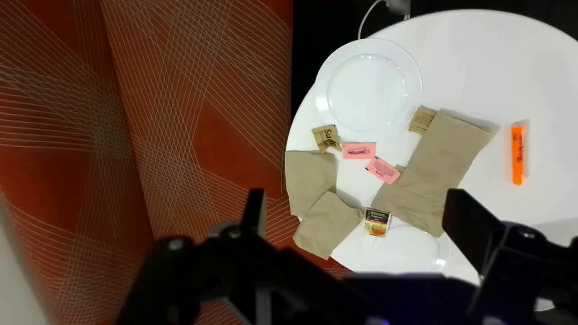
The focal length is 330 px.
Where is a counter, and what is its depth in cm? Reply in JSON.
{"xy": [474, 54], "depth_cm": 53.5}
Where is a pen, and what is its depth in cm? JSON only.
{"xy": [517, 155], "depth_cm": 58.3}
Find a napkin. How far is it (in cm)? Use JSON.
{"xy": [445, 154], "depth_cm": 61.4}
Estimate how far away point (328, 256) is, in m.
0.767
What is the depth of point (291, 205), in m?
0.728
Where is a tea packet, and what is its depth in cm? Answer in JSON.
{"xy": [377, 222], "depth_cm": 70.0}
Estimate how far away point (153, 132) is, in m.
1.025
